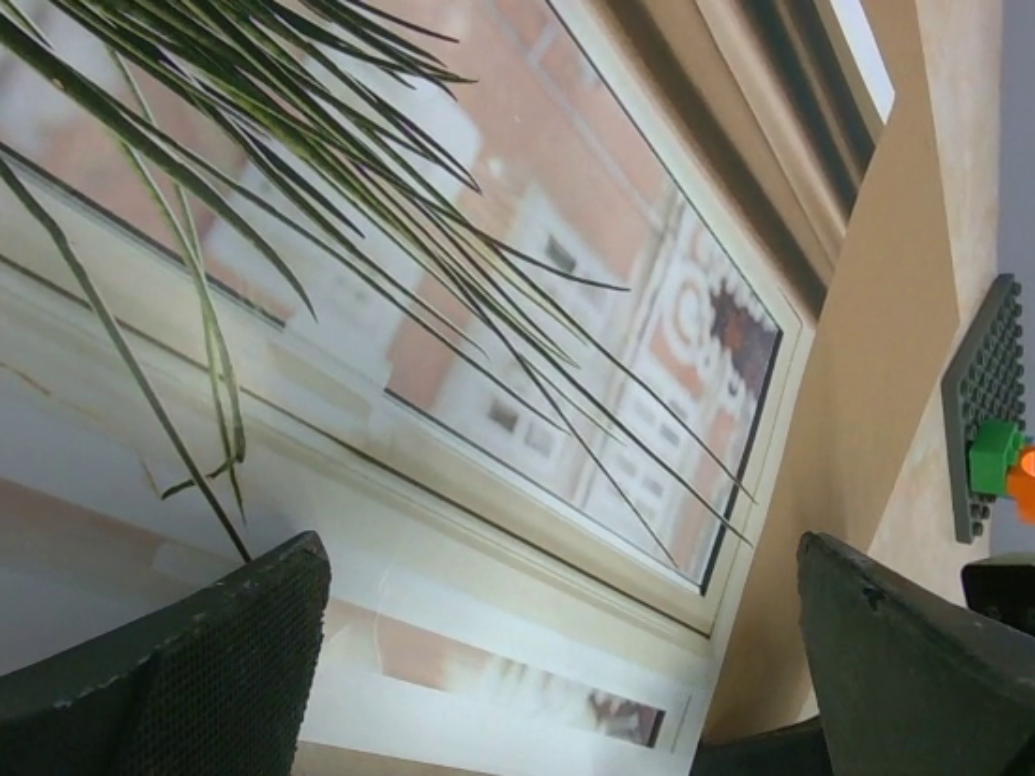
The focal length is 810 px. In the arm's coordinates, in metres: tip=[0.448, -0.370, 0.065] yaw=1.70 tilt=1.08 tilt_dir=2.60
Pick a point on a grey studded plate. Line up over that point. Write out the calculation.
Grey studded plate: at (990, 385)
Going straight down, the gripper lands at: (416, 526)
Gap right in the picture ≈ 0.447 m
Gap up in the picture ≈ 0.026 m
Picture right, in the arm's axes = (cos(yaw), sin(yaw)) = (cos(1.70), sin(1.70)) = (-0.129, 0.992)
Picture up, in the arm's axes = (-sin(yaw), cos(yaw)) = (-0.992, -0.129)
Move = gap right * picture right + gap up * picture up = 0.447 * (-0.129, 0.992) + 0.026 * (-0.992, -0.129) = (-0.083, 0.440) m
Target = tip + move = (0.448, -0.370) + (-0.083, 0.440) = (0.365, 0.070) m
Distance to move = sqrt((-0.083)^2 + 0.440^2) = 0.448 m
Lined up before the move (within 0.02 m)? 0.448 >= 0.02, so no
